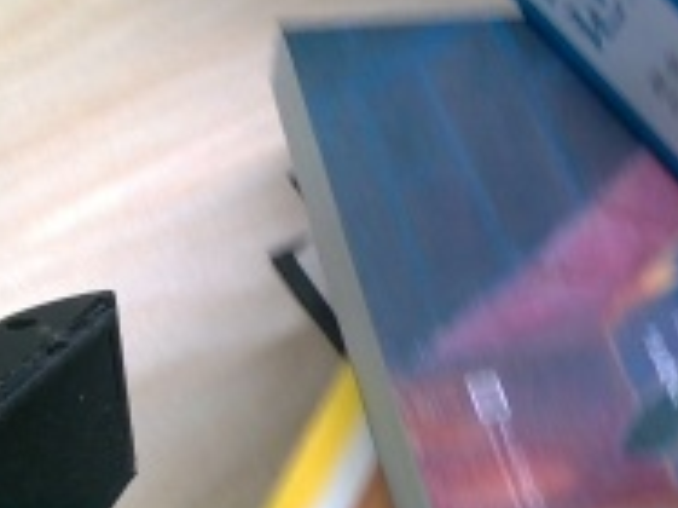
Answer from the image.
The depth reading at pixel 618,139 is 13.8 cm.
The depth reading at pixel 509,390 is 11.1 cm.
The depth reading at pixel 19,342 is 8.0 cm.
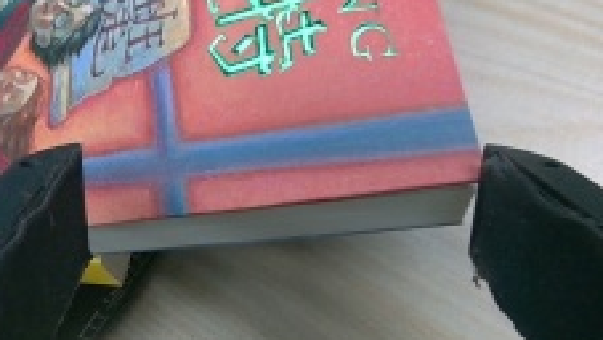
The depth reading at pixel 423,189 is 8.8 cm.
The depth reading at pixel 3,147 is 10.3 cm.
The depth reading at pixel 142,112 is 10.6 cm.
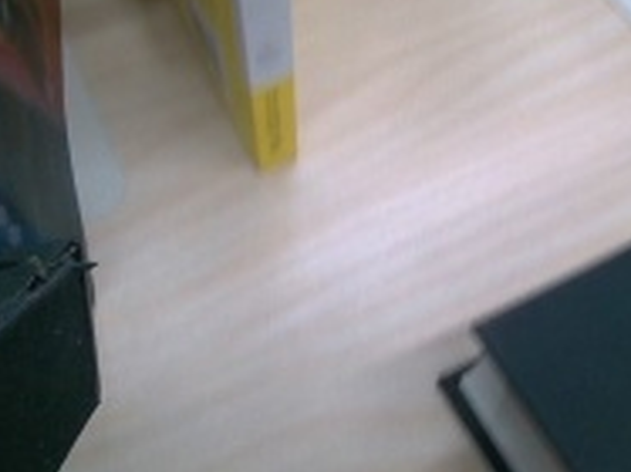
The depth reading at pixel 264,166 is 23.1 cm.
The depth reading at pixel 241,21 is 18.0 cm.
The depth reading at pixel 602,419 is 15.3 cm.
